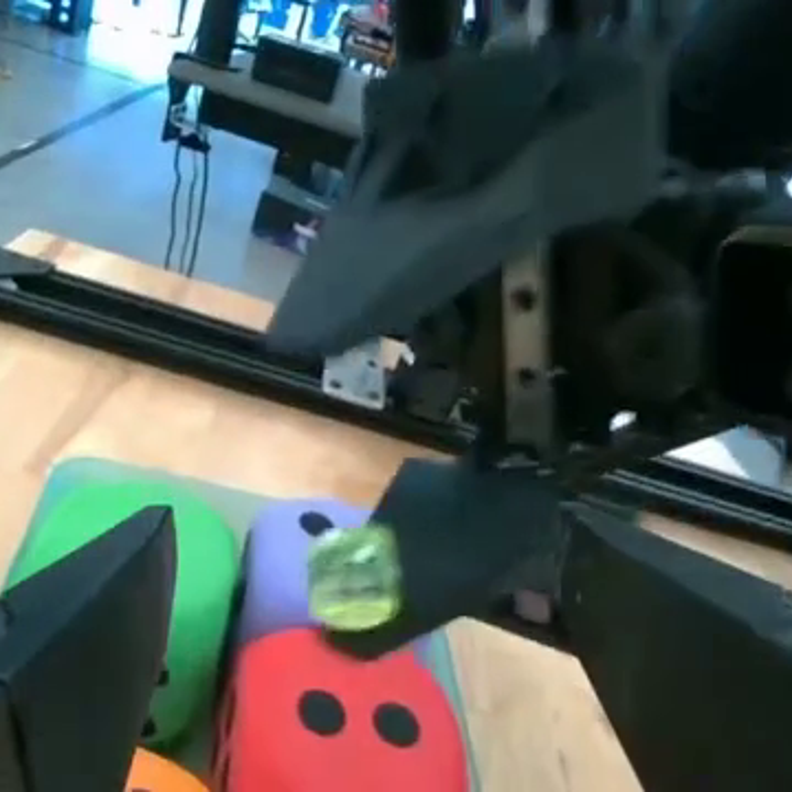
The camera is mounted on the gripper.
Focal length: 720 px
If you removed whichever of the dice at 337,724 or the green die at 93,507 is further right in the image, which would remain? the green die
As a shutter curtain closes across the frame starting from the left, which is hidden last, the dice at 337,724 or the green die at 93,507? the dice
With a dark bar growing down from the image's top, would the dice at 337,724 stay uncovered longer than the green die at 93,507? yes
